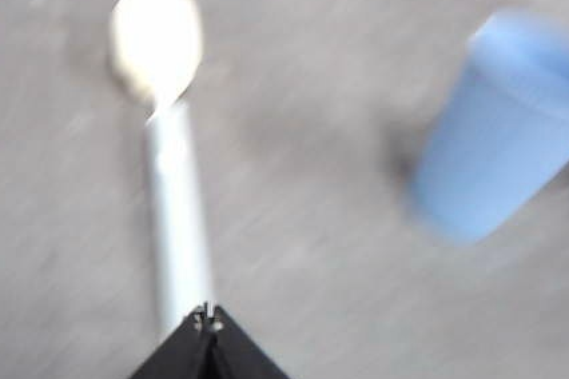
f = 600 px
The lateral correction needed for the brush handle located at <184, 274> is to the left.
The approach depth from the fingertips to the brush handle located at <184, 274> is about 15.4 centimetres.
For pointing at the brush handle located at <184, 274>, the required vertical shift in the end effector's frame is down.
